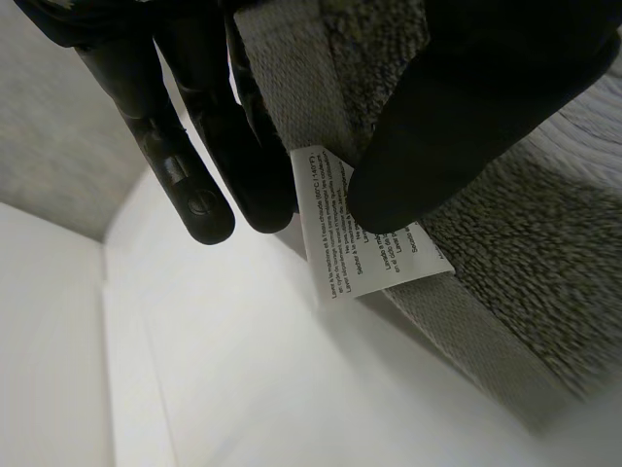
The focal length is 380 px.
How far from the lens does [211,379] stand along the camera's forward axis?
0.278 metres

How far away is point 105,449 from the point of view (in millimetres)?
351

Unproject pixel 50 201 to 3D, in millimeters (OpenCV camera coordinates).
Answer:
(-428, -57, 618)

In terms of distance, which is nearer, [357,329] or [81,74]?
[357,329]

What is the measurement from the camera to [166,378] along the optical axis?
325 mm

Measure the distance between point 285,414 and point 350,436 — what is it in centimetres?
4.5

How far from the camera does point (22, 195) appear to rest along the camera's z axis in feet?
1.958

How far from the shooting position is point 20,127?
55.9 cm

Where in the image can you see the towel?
[505,253]

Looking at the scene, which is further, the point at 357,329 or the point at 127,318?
the point at 127,318

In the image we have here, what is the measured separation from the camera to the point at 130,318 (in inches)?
17.09

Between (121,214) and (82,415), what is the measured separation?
375 mm

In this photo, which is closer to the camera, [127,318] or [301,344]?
[301,344]

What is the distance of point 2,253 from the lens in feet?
1.598

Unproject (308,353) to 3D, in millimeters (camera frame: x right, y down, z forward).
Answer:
(-2, 68, 222)

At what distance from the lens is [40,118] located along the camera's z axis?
0.564 m

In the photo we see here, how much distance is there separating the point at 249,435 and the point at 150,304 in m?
0.230

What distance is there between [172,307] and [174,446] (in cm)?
12.8
